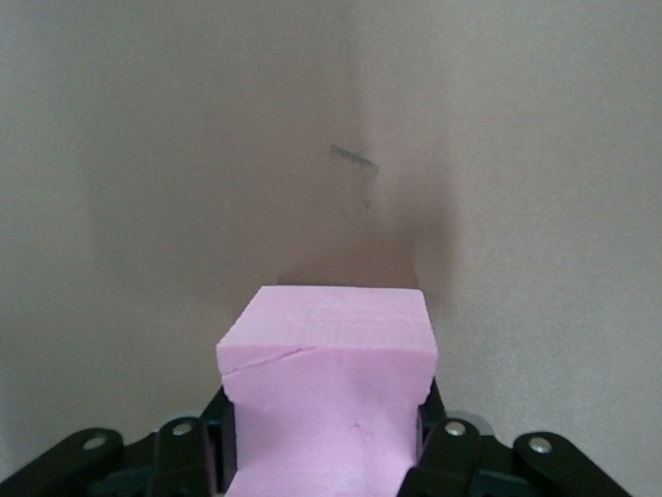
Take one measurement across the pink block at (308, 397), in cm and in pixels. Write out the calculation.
Real span: about 5.7 cm
Endpoints: (229, 397), (425, 397)
Span in the image = 425 - 229 = 196 px
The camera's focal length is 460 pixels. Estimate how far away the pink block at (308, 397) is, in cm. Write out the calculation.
Depth = focal length * real span / span in the image = 460 * 5.7 / 196 = 13.4 cm
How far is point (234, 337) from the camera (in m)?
0.140
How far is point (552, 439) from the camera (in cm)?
10.7
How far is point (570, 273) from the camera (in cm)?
17.4
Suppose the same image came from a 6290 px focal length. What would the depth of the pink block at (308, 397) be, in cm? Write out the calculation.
Depth = focal length * real span / span in the image = 6290 * 5.7 / 196 = 182.9 cm
